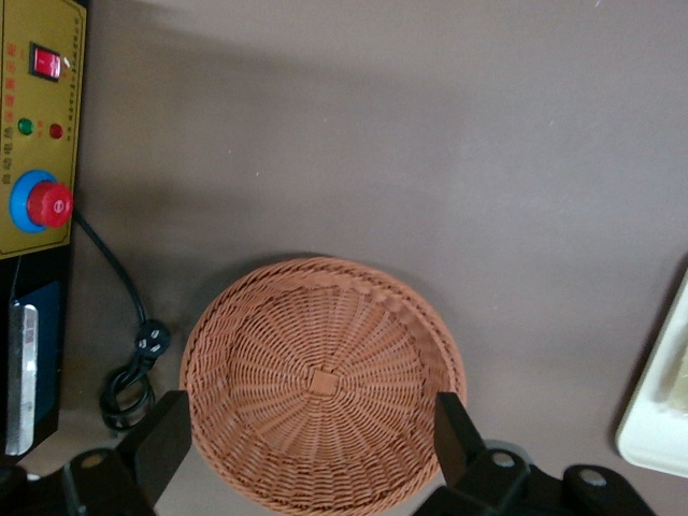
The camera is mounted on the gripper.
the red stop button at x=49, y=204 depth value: 366 millimetres.
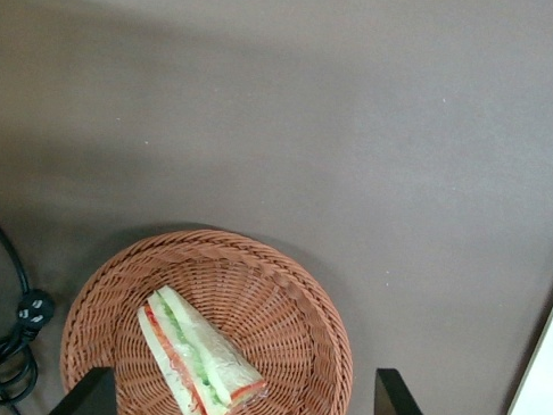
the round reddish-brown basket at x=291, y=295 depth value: 459 millimetres.
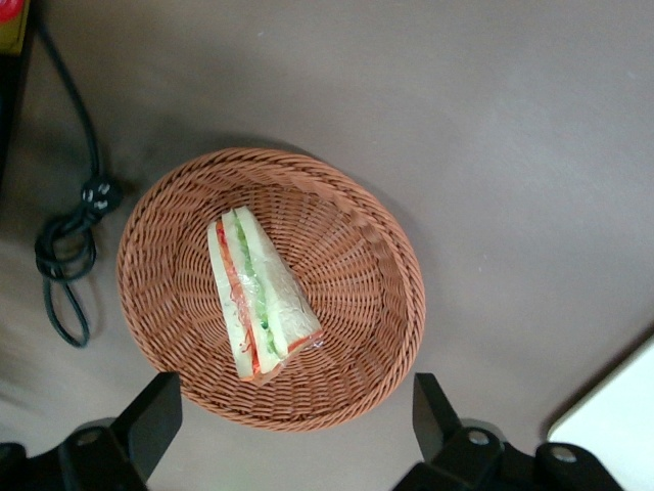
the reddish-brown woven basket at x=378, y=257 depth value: 376 millimetres.
